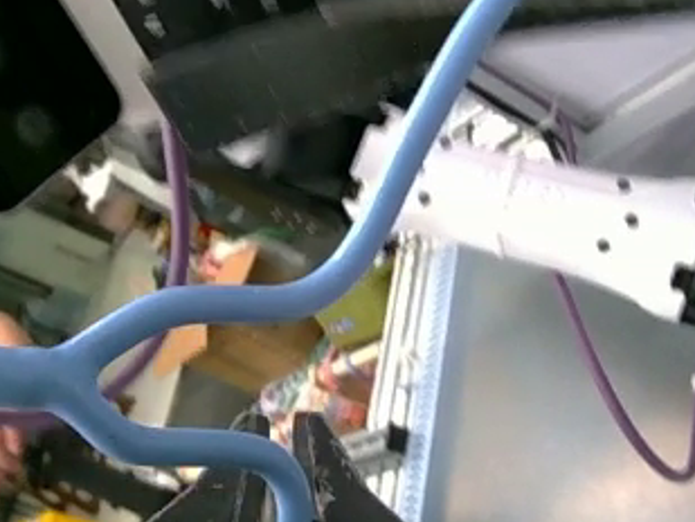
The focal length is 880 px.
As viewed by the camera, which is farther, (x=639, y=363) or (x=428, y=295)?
(x=428, y=295)

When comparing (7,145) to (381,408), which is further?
(381,408)

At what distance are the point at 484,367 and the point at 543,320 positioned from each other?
0.264ft

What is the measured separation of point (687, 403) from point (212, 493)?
1.913 feet

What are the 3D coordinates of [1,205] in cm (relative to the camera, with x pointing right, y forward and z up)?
(-7.1, 17.8, 1.1)

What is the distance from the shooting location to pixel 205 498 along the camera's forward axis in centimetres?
9.9

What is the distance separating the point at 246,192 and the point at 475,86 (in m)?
0.350

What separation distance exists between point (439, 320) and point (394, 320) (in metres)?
0.093

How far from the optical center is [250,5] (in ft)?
0.488

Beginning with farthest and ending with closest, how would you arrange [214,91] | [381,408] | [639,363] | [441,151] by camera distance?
[381,408] → [639,363] → [441,151] → [214,91]

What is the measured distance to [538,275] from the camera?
831 mm

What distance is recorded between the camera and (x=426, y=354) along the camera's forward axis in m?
0.929

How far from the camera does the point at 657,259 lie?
47.0cm

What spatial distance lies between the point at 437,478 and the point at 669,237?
43.4 cm

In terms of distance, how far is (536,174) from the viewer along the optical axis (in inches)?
19.56

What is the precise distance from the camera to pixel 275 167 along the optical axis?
0.515 meters

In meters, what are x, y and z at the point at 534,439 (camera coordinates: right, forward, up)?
(0.156, 0.742, -0.151)

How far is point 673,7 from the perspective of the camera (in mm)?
97

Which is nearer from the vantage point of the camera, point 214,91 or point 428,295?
point 214,91

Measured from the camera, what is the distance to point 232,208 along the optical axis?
21.77 inches

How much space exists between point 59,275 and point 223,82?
15.815 ft

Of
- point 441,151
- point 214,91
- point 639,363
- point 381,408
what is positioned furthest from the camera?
point 381,408

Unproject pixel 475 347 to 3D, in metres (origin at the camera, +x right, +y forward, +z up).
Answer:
(0.125, 0.869, -0.085)
